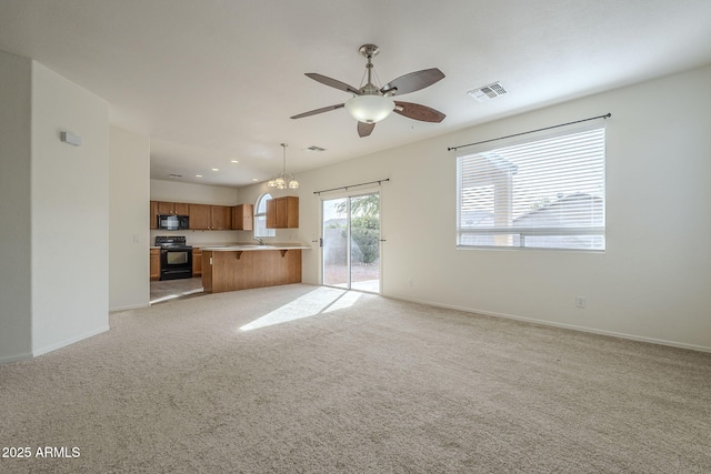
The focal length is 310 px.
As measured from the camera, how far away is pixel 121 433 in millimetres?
1690

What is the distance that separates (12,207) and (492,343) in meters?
4.62

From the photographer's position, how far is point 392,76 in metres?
2.99

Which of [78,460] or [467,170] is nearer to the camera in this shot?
[78,460]

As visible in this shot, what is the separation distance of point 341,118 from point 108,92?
2.60 metres

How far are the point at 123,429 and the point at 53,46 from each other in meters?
3.04

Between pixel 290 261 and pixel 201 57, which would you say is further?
pixel 290 261

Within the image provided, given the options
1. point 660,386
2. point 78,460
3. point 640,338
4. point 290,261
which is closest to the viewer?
point 78,460

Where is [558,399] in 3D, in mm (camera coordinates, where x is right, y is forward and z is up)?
(1374, 2078, -1099)

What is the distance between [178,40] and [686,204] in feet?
15.8

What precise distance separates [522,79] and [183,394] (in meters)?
4.05

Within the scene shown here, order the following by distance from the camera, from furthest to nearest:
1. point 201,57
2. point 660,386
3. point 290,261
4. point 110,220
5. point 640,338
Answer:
1. point 290,261
2. point 110,220
3. point 640,338
4. point 201,57
5. point 660,386

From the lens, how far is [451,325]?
12.4ft

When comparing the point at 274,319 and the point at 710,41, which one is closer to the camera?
the point at 710,41

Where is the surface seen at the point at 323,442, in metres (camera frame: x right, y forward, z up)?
(-0.17, 1.63, -1.09)

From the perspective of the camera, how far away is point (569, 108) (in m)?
3.62

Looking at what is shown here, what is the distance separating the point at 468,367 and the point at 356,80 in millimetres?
2865

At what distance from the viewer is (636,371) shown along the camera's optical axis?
250 cm

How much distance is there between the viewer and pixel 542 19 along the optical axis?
2.24 metres

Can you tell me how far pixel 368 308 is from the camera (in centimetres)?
473

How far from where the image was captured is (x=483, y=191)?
14.3 ft

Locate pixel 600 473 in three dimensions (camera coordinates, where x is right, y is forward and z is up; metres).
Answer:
(1.14, 1.43, -1.10)

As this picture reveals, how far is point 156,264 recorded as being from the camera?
25.7 ft
